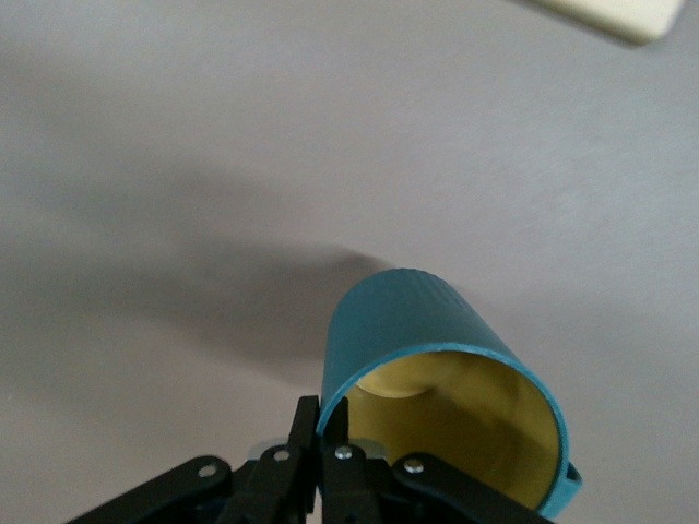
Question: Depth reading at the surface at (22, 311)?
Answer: 28.2 cm.

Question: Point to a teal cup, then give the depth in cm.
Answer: (437, 371), 22.2 cm

